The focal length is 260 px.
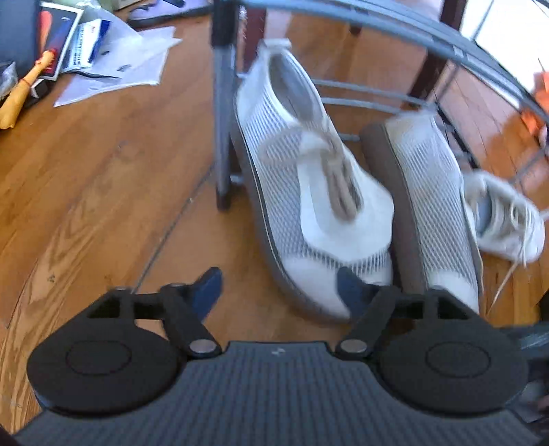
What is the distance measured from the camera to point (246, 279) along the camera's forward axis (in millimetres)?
240

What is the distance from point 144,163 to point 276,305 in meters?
0.232

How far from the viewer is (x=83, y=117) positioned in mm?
325

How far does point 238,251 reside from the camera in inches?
9.94

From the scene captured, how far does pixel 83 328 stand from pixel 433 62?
0.578 metres

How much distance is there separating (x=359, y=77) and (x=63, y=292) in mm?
643

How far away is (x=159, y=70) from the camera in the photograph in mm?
405

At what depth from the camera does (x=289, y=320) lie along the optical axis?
0.226 m

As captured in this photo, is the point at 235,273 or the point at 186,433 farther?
the point at 235,273

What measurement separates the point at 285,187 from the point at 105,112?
14.05 inches

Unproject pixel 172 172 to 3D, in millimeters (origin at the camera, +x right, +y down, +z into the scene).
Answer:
(-125, -62, 289)

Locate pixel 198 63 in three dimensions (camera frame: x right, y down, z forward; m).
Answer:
(-0.154, -0.321, 0.429)

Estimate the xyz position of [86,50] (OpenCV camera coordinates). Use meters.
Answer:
(-0.449, -0.412, 0.377)

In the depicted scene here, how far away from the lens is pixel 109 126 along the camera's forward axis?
31.9 centimetres

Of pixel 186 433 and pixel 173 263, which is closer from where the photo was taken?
pixel 186 433

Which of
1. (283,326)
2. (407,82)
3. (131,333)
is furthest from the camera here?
(407,82)

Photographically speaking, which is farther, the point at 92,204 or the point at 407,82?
the point at 407,82

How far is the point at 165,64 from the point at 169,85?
10.2 cm

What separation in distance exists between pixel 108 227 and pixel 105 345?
238 mm

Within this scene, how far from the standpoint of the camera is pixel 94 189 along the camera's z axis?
10.38 inches

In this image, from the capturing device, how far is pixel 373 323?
7.2 cm

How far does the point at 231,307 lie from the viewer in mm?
225

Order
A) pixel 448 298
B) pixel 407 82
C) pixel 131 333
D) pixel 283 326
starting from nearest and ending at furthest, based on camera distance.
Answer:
1. pixel 131 333
2. pixel 448 298
3. pixel 283 326
4. pixel 407 82
